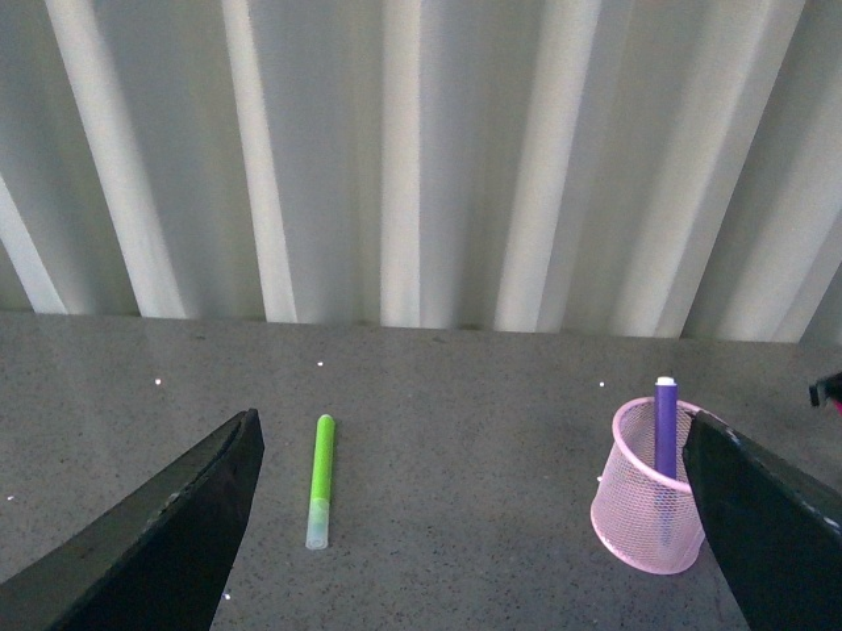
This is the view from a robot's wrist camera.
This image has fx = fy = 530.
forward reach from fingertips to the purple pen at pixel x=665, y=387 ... 23 centimeters.
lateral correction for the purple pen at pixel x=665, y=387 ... Right.
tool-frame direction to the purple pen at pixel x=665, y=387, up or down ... Down.
